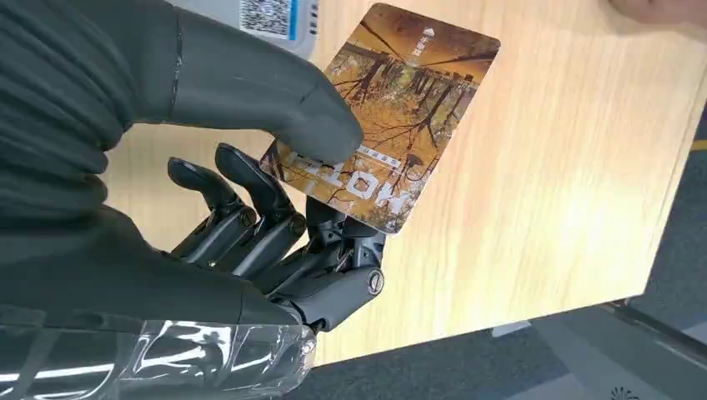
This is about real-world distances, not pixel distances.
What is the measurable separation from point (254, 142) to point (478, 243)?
19.2 centimetres

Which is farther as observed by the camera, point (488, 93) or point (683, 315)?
point (683, 315)

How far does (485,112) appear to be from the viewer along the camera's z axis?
260mm

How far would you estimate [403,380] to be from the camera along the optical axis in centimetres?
140.3

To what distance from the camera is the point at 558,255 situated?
0.334 metres

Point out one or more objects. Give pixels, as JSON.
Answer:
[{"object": "QR label", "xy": [269, 15]}, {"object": "card", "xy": [401, 117]}]

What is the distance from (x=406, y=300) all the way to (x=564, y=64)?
218 mm

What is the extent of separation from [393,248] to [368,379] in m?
1.247

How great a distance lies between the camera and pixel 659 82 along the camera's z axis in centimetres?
32.2

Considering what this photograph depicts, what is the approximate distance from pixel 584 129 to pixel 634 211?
126 mm

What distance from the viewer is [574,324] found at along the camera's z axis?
1241 mm

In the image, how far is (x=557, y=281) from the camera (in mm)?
344

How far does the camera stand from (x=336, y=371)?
1.277 m

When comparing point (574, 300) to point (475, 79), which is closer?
point (475, 79)

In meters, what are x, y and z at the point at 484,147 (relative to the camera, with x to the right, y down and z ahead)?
(0.097, -0.041, 0.268)

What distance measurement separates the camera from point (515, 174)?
0.287 m

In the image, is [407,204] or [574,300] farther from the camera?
[574,300]

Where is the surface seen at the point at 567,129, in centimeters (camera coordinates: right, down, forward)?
(17.5, -6.0, 29.5)
